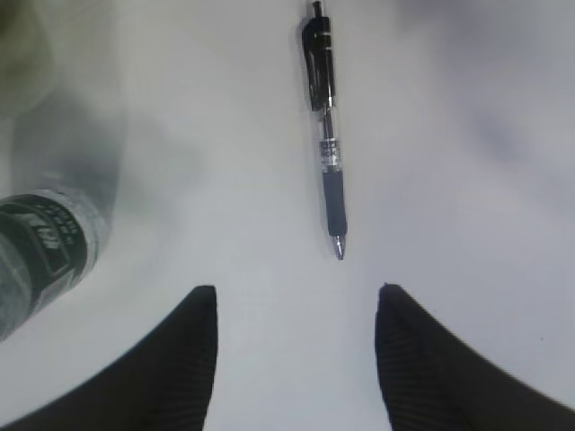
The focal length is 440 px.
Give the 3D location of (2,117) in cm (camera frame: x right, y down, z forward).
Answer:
(-16.4, -4.9, 25.6)

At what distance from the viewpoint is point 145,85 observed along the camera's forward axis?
0.830 ft

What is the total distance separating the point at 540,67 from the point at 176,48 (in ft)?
0.67

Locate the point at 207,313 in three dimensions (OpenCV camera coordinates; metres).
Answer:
(-0.019, 0.026, 0.104)

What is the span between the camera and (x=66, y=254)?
0.22 meters

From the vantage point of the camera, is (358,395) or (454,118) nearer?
(454,118)

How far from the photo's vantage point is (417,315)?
0.10m

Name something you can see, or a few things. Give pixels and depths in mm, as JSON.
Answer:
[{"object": "bottle", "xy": [45, 252], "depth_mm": 202}]

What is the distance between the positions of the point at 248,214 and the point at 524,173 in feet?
0.53

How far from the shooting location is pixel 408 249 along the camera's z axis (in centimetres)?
26.7

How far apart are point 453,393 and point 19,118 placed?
271mm

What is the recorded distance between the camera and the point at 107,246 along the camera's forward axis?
26.8cm

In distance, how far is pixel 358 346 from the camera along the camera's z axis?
0.28 meters

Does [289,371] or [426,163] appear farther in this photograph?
[289,371]

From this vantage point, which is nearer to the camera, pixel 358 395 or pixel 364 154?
pixel 364 154

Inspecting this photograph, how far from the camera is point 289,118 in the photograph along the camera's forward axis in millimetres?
255

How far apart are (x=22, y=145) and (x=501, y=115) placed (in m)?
0.28

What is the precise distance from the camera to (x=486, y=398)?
0.227 ft
